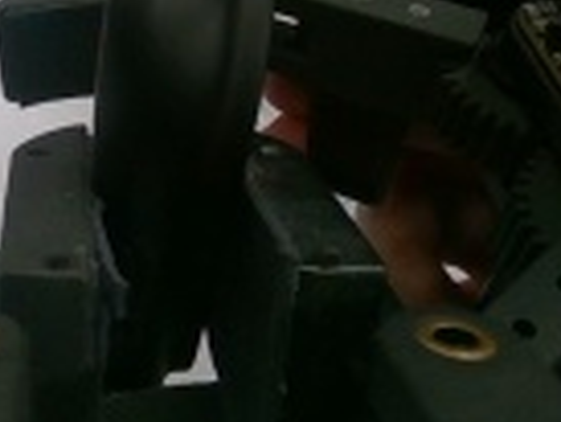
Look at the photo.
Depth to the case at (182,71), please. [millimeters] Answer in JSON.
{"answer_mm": 84}
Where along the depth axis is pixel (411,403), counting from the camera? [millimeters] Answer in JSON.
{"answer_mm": 70}
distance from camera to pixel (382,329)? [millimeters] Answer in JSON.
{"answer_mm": 79}
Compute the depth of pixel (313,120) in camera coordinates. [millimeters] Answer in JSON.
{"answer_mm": 180}
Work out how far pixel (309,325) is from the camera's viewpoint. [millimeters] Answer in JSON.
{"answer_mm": 82}
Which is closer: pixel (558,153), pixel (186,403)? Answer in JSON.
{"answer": "pixel (186,403)"}
